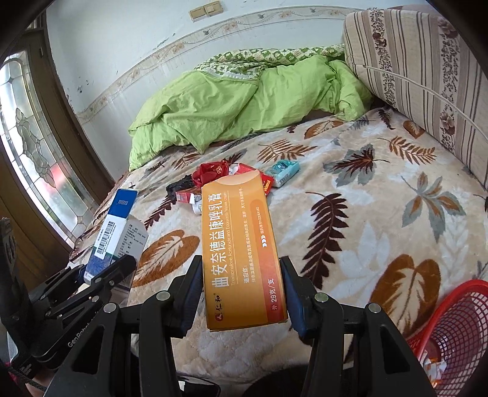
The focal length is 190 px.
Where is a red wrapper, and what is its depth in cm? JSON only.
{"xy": [207, 173], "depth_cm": 36.6}
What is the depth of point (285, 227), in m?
0.273
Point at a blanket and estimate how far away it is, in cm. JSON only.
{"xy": [239, 92], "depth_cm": 59.5}
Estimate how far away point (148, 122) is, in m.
0.646
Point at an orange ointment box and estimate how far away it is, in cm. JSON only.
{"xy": [243, 283], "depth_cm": 9.8}
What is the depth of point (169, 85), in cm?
68.3
